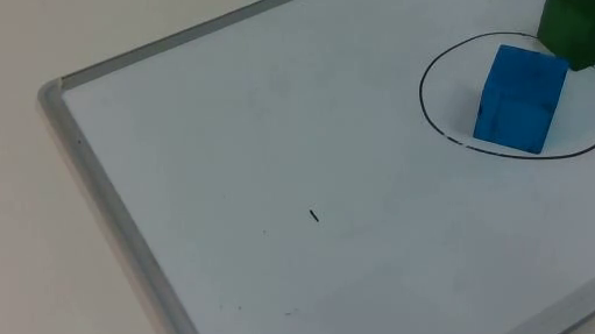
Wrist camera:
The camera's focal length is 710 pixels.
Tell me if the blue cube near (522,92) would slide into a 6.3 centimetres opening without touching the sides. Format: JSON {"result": true}
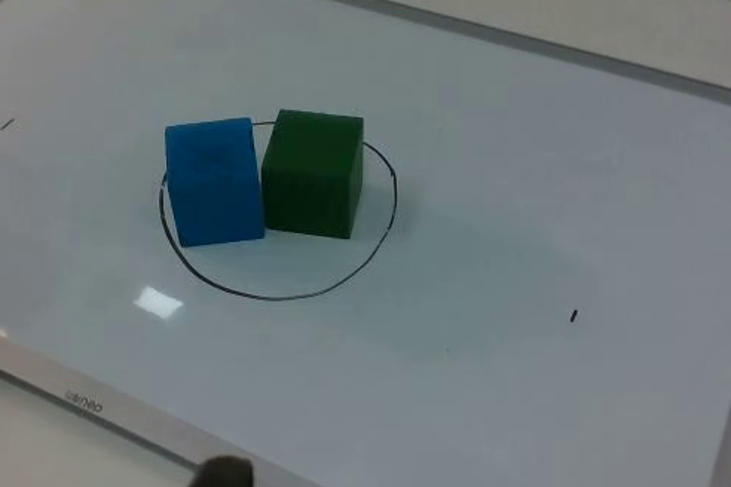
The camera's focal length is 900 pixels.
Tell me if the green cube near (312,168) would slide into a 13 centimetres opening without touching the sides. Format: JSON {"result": true}
